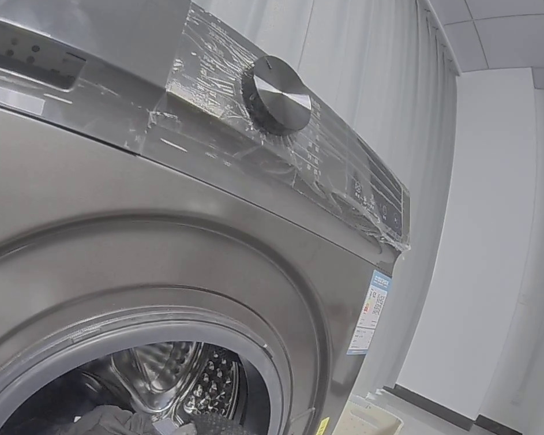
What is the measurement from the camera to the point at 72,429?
30.1cm

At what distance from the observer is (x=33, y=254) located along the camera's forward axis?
0.13m

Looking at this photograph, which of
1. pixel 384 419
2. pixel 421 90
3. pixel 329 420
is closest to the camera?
pixel 329 420

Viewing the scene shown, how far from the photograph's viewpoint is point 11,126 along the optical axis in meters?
0.11

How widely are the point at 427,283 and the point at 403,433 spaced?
3.742ft

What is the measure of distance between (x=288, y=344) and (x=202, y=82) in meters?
0.25

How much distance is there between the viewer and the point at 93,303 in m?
0.16

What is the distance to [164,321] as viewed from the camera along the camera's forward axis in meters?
0.19

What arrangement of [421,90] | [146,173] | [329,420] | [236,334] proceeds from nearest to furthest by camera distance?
[146,173] < [236,334] < [329,420] < [421,90]

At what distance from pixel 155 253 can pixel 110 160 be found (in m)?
0.07

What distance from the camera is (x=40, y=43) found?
114 mm

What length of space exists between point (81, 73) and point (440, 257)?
2.61 m

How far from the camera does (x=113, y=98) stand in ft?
0.49

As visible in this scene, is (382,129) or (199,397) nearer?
(199,397)

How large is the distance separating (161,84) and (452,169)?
9.137ft

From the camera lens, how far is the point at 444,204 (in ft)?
7.71

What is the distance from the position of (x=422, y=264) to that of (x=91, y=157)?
2.32 metres

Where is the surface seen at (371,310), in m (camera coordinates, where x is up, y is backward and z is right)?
(-0.117, -0.385, 0.134)

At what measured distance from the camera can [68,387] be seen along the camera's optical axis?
1.268ft

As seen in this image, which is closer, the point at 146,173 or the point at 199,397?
the point at 146,173

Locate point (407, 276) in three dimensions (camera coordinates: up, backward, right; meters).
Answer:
(-0.348, -1.891, 0.881)

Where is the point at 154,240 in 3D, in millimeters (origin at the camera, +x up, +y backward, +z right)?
(-14, -185, -76)

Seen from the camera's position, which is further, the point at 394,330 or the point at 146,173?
the point at 394,330
